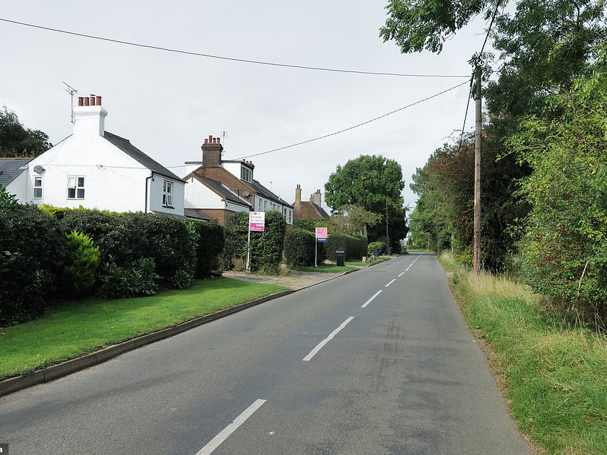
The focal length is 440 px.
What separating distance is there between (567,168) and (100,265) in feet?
37.2

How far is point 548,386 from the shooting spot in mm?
5040

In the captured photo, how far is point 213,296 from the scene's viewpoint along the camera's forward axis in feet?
44.7

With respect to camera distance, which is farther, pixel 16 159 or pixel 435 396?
pixel 16 159

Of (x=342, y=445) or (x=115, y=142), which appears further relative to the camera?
(x=115, y=142)

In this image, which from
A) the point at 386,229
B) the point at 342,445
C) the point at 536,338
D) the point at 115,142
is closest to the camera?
the point at 342,445

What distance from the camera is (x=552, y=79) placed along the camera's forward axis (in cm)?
1328

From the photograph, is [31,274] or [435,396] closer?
[435,396]

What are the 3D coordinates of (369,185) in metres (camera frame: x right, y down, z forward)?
(10.85, -6.92, 73.16)

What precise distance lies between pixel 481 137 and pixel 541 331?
12596 millimetres

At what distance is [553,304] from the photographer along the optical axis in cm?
844

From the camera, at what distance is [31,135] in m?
46.4

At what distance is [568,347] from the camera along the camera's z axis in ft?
19.9

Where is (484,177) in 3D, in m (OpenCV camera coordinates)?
(7.25, -2.01, 17.73)

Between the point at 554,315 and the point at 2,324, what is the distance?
33.7 feet

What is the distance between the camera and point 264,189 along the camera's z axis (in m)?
57.7

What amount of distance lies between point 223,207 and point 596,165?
35.4 meters

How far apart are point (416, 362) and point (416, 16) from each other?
8.91m

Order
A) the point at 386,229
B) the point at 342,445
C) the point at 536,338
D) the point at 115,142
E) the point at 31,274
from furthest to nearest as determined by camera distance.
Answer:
1. the point at 386,229
2. the point at 115,142
3. the point at 31,274
4. the point at 536,338
5. the point at 342,445

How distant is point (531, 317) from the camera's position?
8.32 m

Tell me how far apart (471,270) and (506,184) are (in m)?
3.77

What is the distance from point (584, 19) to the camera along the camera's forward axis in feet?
44.8

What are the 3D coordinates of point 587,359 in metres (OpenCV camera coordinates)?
(3.58, 1.66, 5.60)
